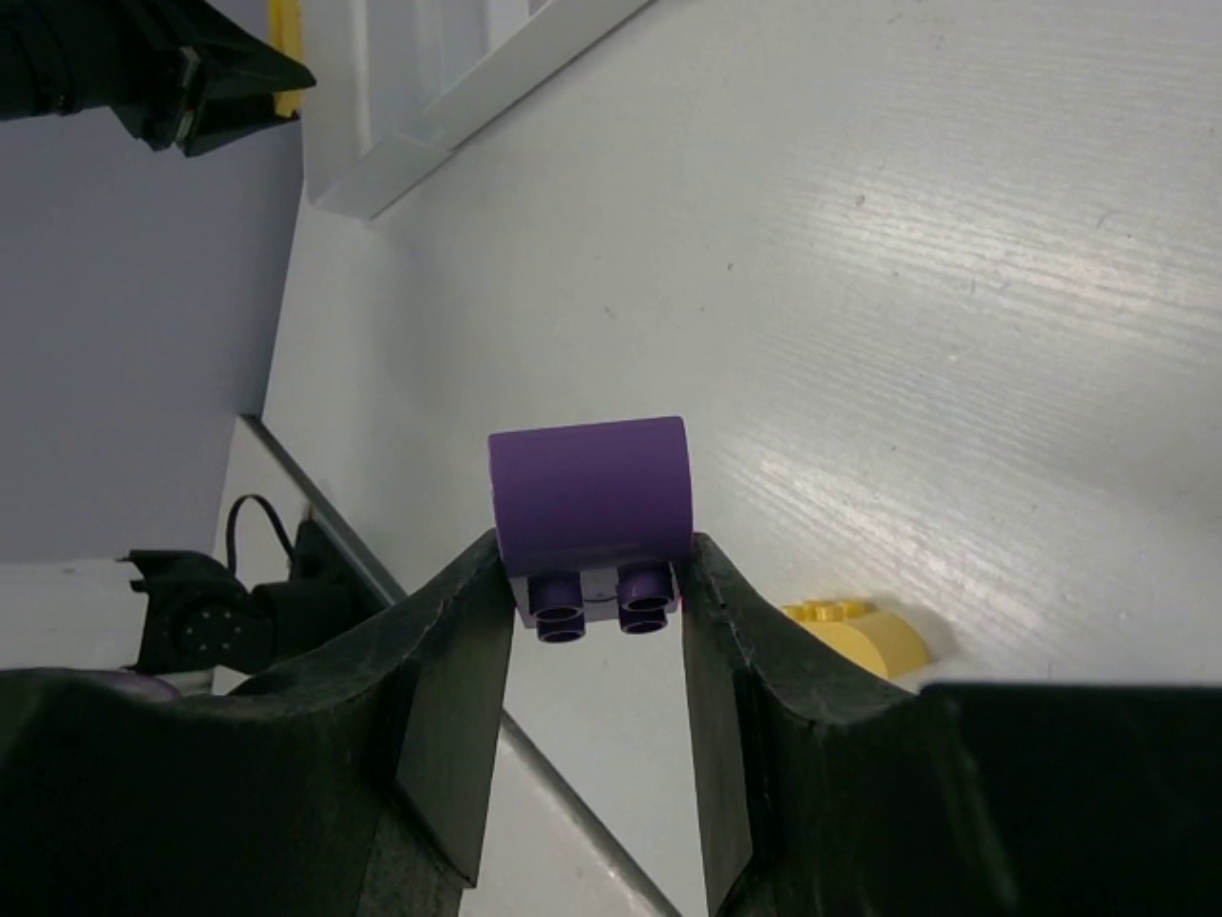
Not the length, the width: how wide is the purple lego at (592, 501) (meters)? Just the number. 0.032
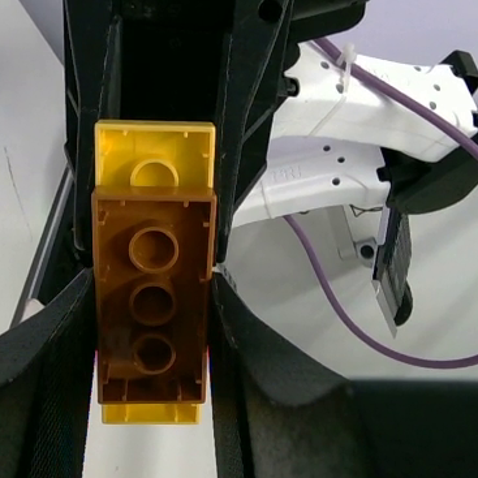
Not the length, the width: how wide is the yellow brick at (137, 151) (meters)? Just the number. 0.016
